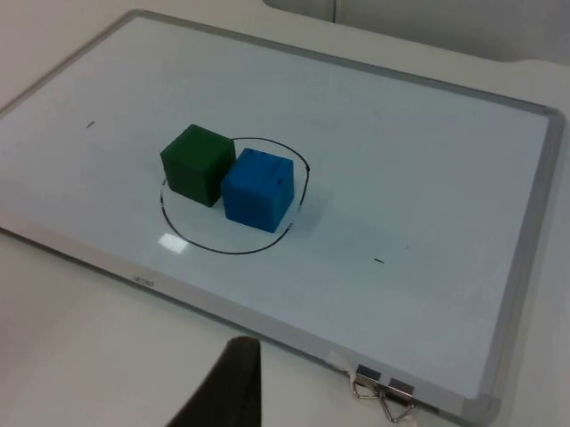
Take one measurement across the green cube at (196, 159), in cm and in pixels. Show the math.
Real span ≈ 6.5 cm
Endpoints: (182, 194), (208, 131)
Span in pixels = √((208 − 182)² + (194 − 131)²) = 68 px
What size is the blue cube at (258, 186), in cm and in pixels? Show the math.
Real span ≈ 6.7 cm
Endpoints: (247, 224), (269, 153)
Span in pixels = √((269 − 247)² + (224 − 153)²) = 74 px
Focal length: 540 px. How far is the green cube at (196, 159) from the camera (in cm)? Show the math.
Distance = focal length × real span / span in pixels = 540 × 6.5 / 68 = 51.6 cm
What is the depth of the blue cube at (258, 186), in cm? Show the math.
Distance = focal length × real span / span in pixels = 540 × 6.7 / 74 = 48.9 cm
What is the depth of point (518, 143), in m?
0.571
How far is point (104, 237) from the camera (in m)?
0.501
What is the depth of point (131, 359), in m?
0.422
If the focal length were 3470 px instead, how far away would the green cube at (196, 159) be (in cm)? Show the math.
Distance = focal length × real span / span in pixels = 3470 × 6.5 / 68 = 331.7 cm
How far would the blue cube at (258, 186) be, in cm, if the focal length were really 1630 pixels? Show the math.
Distance = focal length × real span / span in pixels = 1630 × 6.7 / 74 = 147.6 cm
